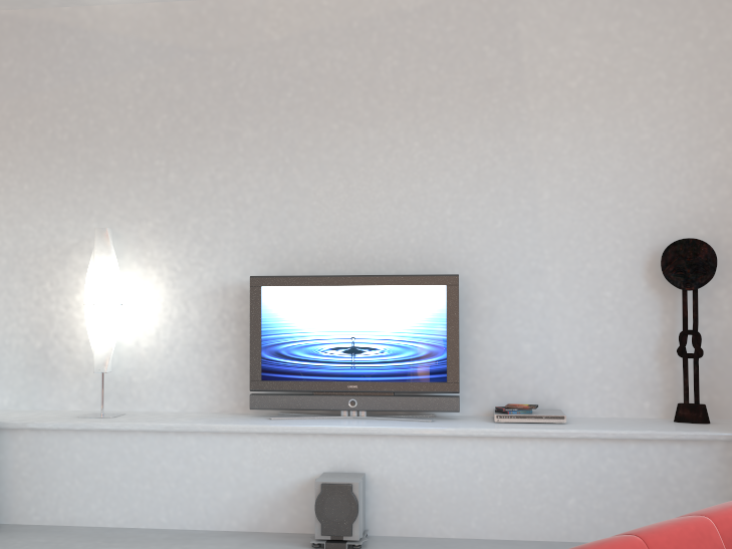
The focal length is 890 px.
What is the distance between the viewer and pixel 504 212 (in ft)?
19.3

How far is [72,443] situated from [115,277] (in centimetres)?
109

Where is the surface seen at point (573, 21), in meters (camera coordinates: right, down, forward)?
(1.36, -1.66, 5.87)

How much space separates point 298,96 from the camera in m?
6.07

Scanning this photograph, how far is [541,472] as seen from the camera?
5.18 meters

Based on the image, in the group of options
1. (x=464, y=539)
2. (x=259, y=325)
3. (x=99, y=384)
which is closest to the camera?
(x=464, y=539)

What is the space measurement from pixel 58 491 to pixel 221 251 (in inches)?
73.4

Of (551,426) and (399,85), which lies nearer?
(551,426)

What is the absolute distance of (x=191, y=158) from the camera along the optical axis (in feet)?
20.2

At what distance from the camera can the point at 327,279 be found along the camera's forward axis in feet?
18.8

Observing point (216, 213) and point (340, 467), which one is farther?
point (216, 213)

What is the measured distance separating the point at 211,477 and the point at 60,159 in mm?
2528

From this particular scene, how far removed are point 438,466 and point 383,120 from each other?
2.31 m

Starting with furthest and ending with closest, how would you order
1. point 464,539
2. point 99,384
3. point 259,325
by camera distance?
1. point 99,384
2. point 259,325
3. point 464,539

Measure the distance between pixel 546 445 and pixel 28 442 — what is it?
3.20 meters

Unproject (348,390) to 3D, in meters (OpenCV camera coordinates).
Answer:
(-0.11, 0.75, 5.70)

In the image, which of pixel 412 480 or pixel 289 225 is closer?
pixel 412 480

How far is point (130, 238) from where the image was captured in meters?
6.18

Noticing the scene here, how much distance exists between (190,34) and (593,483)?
13.0ft

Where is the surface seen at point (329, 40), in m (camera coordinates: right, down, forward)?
(-0.25, -1.59, 6.06)

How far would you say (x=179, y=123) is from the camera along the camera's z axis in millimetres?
6166

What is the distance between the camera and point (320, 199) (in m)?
6.02

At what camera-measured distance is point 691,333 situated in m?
5.45
